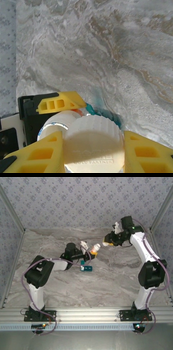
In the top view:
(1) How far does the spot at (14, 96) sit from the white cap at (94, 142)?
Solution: 792 mm
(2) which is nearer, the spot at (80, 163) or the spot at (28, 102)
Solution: the spot at (80, 163)
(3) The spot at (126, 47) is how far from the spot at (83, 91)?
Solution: 161 mm
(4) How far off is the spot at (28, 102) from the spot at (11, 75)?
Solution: 628 mm
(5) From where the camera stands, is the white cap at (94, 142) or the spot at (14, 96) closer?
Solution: the white cap at (94, 142)
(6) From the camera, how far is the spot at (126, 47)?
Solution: 296 mm
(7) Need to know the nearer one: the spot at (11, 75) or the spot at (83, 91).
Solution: the spot at (83, 91)
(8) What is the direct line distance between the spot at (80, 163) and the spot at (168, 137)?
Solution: 231 mm
